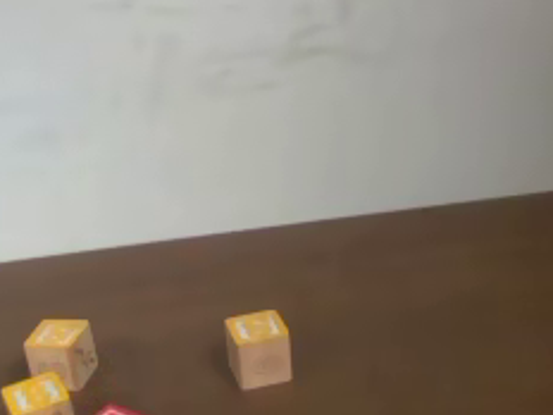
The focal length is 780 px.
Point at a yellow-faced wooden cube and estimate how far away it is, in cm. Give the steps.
Position in the image: (58, 347)
Edges: (27, 355), (96, 355)
Span in pixels = 96 - 27 = 69 px
Actual span: about 4.1 cm
Distance from the camera = focal length * actual span / span in pixels = 780 * 4.1 / 69 = 46.3 cm
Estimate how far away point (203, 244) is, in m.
0.615
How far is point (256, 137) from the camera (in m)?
0.592
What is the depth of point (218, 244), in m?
0.611
